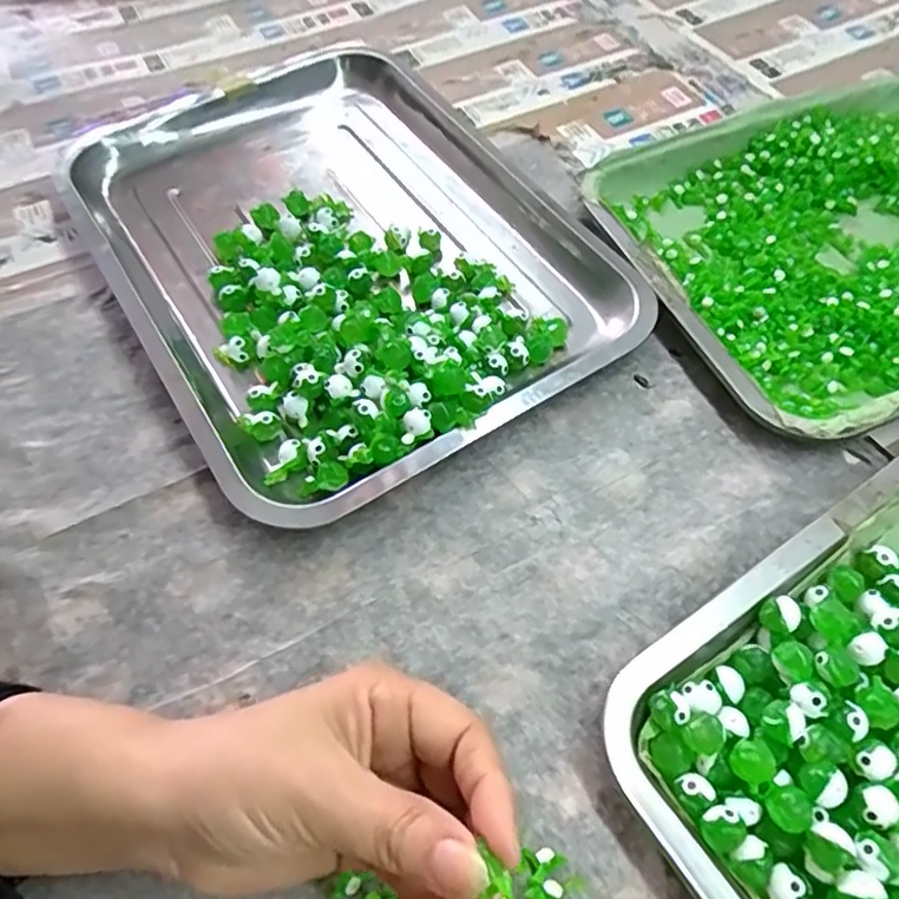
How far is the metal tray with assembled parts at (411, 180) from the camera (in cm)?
42.1
